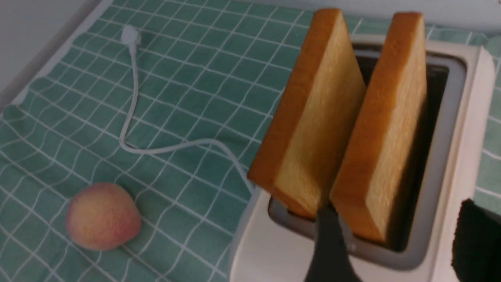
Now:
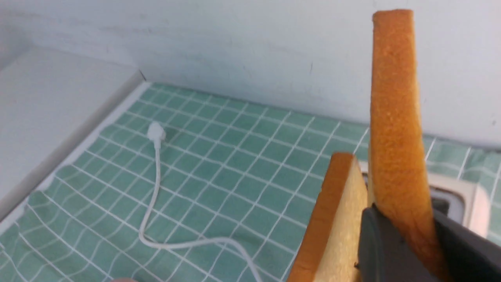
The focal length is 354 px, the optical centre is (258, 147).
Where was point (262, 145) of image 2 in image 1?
[246, 45]
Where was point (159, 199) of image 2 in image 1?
[139, 106]
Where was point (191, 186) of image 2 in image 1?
[172, 92]
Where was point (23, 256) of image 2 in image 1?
[2, 169]
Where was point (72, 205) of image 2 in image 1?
[48, 117]
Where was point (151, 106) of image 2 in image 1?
[125, 11]
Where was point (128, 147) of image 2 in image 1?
[104, 56]
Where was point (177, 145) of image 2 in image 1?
[155, 50]
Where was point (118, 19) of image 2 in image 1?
out of view
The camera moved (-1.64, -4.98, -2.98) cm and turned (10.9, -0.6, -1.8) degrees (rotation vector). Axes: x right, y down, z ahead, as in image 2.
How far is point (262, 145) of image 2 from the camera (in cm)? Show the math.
Same point in image 1: (246, 45)
Lens distortion: small
Without the rotation = (246, 45) rotated by (-10.9, 0.6, 1.8) degrees = (252, 115)
Shift in y = 115 - 145 = -30 px
Pixels from centre = 115 - 147 = -32 px
Depth = (focal length × move down - pixels from centre × move ahead) / shift = (354 × (-4.98) - (-32) × (-2.98)) / (-30) = (-1762.92 - 95.36) / (-30) = -1858.28 / (-30) = 61.9 cm
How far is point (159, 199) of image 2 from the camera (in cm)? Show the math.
Same point in image 1: (139, 106)
Lens distortion: small
Without the rotation = (139, 106) rotated by (-10.9, 0.6, 1.8) degrees = (144, 170)
Shift in y = 170 - 199 = -29 px
Pixels from centre = 170 - 147 = 23 px
Depth = (focal length × move down - pixels from centre × move ahead) / shift = (354 × (-4.98) - 23 × (-2.98)) / (-29) = (-1762.92 - (-68.54)) / (-29) = -1694.38 / (-29) = 58.4 cm
